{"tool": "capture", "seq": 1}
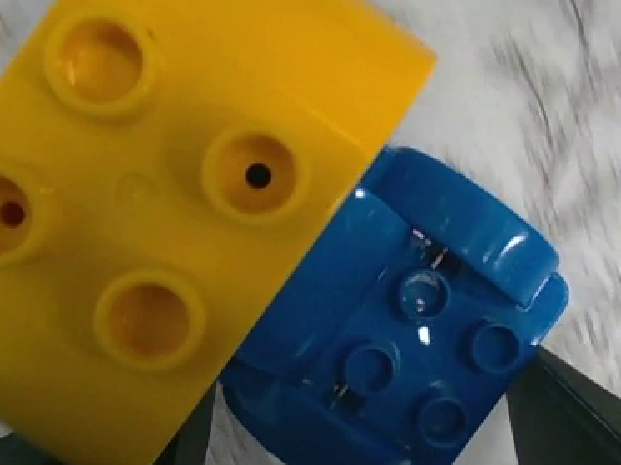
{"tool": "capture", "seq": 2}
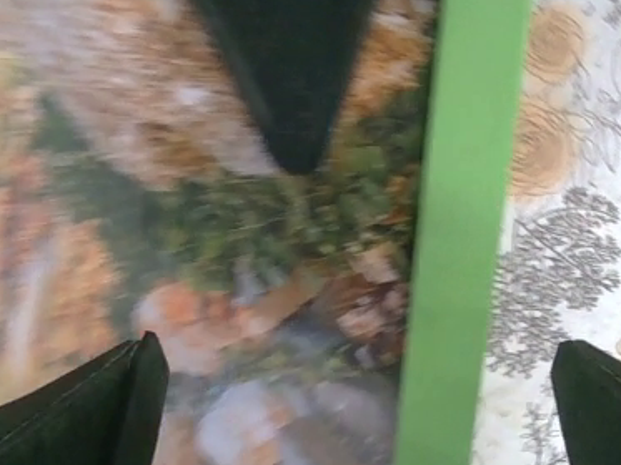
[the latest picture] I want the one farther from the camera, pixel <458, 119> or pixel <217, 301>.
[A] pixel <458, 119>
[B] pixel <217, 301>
[B]
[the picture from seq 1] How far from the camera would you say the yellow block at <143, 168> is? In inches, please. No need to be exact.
3 inches
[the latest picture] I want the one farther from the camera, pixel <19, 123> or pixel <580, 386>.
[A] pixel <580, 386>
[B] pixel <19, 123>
[B]
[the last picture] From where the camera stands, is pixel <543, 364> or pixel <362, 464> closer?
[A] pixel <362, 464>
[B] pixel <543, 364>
[A]
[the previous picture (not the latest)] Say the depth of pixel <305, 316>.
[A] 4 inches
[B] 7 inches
[A]
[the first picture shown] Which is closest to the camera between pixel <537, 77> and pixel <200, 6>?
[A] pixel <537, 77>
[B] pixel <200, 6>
[B]
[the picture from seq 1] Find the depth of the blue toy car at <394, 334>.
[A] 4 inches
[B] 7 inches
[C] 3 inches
[A]
